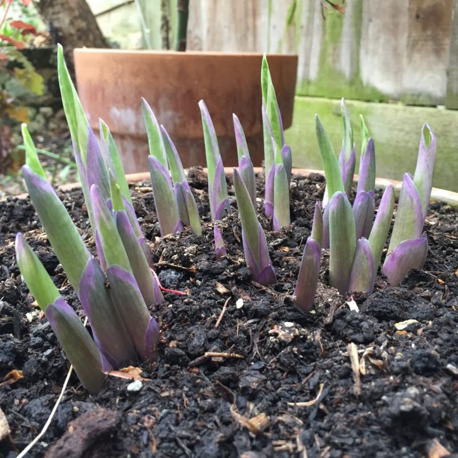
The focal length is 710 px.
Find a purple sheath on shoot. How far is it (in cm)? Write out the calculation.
Position in the image: (213, 168)
Opposite edges: (202, 100), (221, 217)
Span in the image = √((221 - 202)² + (217 - 100)²) = 119 px
Real span ≈ 8.8 cm
Depth = focal length · real span / span in the image = 710 · 8.8 / 119 = 52.5 cm
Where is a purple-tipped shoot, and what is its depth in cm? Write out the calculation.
Position in the image: (122, 276)
Opposite edges: (94, 186), (148, 357)
Span in the image = √((148 - 94)² + (357 - 186)²) = 179 px
Real span ≈ 9.9 cm
Depth = focal length · real span / span in the image = 710 · 9.9 / 179 = 39.3 cm
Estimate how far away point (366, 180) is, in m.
0.483
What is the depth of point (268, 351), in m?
0.415
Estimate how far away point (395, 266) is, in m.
0.476
